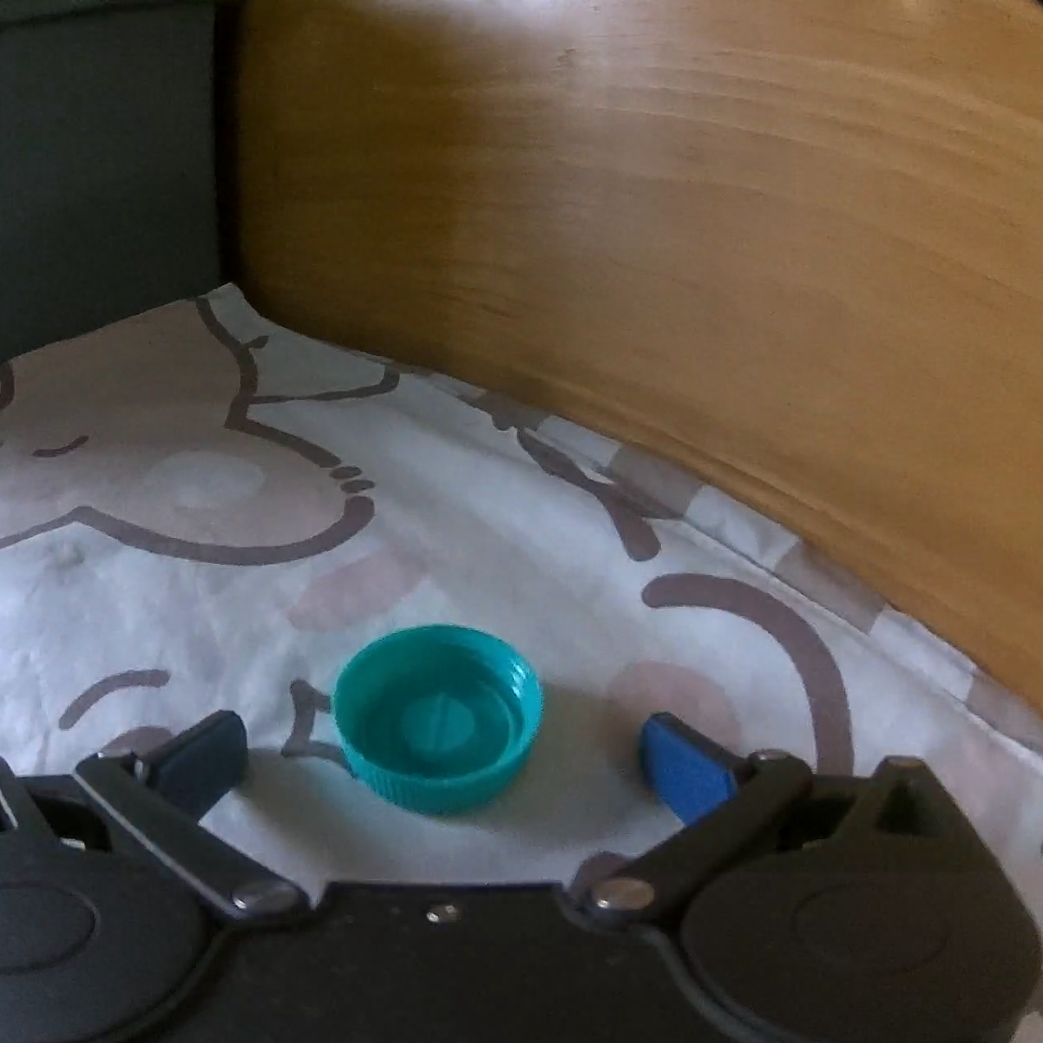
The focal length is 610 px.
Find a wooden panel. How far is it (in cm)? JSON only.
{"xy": [683, 271], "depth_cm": 18.7}
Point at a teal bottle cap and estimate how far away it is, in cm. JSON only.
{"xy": [439, 718], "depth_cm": 15.4}
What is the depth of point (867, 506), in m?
0.166
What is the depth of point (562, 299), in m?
0.233
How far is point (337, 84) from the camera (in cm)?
26.9
